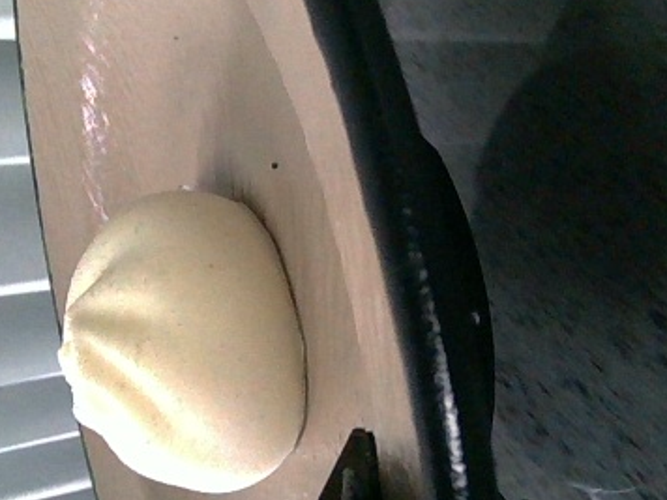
Q: Depth-wise, which is further back, the point at 358,487 or the point at 167,223?
A: the point at 167,223
Q: Checking: how far is the point at 334,113 from the point at 504,40 in inches?
A: 4.3 inches
Q: Need to know the nearer one: the point at 579,246 or the point at 473,133.
A: the point at 579,246
Q: Depth estimate for the point at 334,113, please. Use inches.
A: 2.5 inches
